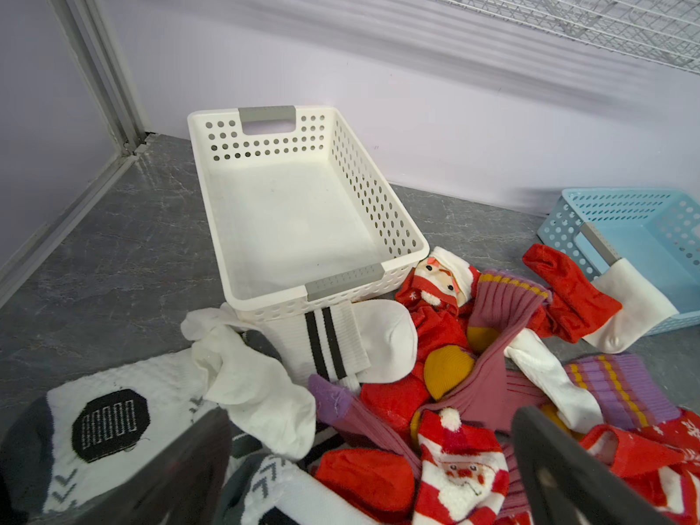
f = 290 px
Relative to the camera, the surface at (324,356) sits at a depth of 11.8 inches.
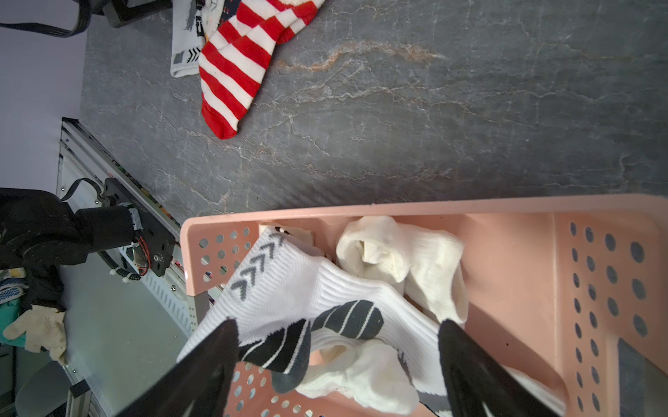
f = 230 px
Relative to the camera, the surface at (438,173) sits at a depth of 7.5 inches.
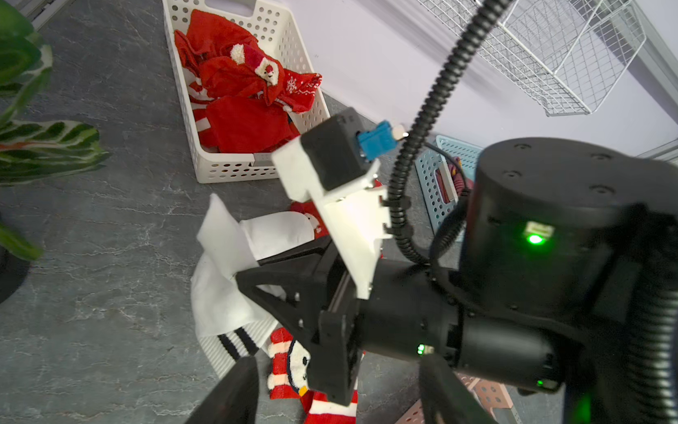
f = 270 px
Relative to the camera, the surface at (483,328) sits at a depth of 5.2 inches.
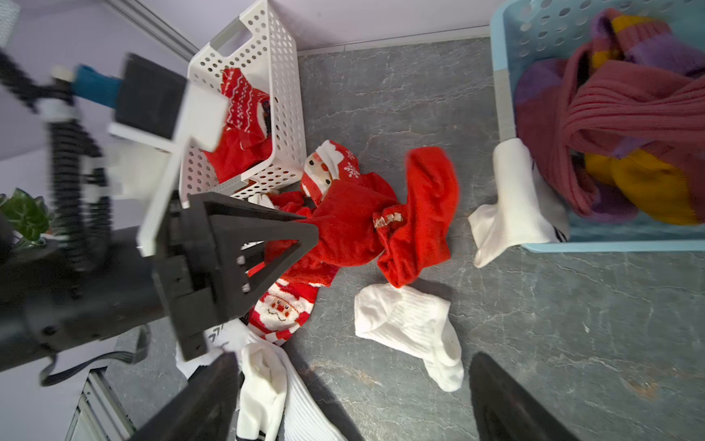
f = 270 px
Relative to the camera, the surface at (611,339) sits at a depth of 8.8 inches.
